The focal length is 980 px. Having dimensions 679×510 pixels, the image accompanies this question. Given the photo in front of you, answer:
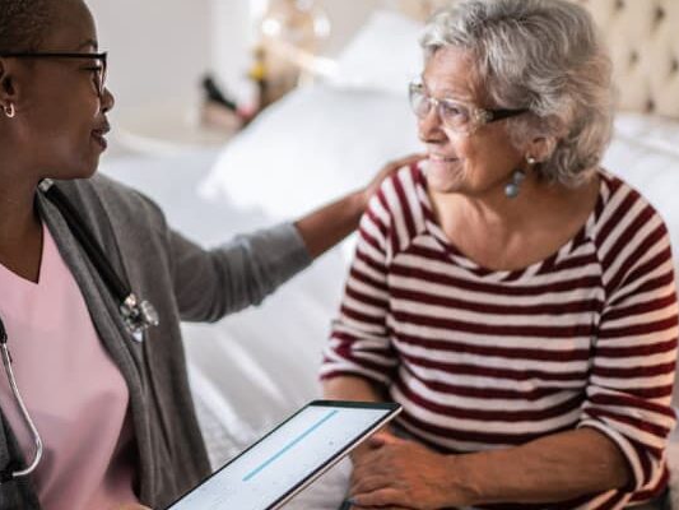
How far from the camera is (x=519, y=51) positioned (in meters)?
1.28

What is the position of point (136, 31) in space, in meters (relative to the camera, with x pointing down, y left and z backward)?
(-0.83, 0.75, -3.62)

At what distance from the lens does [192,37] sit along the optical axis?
384cm

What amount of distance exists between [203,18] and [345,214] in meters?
2.48

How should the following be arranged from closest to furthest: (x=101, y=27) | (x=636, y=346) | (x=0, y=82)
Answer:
(x=0, y=82) < (x=636, y=346) < (x=101, y=27)

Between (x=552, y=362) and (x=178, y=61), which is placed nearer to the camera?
(x=552, y=362)

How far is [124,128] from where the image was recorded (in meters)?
3.06

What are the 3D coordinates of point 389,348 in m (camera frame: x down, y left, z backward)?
(0.14, -0.07, -1.48)

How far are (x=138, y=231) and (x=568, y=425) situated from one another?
652 mm

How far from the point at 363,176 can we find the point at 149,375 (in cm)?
92

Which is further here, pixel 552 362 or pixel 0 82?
pixel 552 362

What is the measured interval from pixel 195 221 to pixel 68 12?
1239mm

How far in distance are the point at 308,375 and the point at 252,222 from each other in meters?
0.61

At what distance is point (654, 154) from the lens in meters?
1.79

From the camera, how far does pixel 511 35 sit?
4.22 ft

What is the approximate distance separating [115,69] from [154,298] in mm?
2440

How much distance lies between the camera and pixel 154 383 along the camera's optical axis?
1.29 meters

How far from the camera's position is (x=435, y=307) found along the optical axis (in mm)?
1389

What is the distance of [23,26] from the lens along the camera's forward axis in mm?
1012

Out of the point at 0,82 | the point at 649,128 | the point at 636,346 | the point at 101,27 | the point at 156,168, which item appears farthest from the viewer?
the point at 101,27

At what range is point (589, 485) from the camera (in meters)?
1.31

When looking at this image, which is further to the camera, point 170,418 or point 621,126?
point 621,126

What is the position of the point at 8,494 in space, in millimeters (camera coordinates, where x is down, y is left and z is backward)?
(267, 370, -1078)
